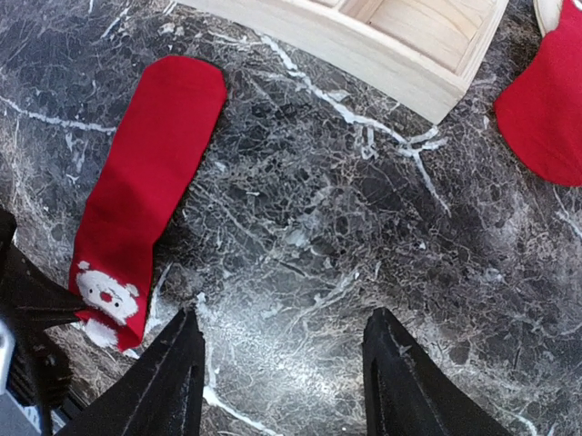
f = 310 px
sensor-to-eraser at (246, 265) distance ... eraser not found
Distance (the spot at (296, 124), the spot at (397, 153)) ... 7 cm
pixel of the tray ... (364, 56)
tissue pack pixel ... can't see any tissue pack
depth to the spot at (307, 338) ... 19 cm
